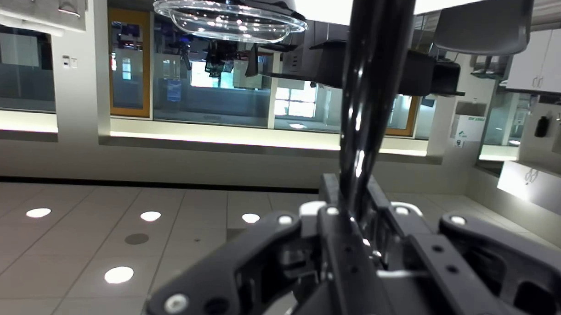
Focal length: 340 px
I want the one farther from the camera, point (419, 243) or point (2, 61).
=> point (2, 61)
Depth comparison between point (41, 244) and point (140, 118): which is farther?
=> point (140, 118)
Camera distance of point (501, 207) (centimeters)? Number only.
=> 493
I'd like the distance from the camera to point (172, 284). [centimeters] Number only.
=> 9
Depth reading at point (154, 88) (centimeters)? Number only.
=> 606
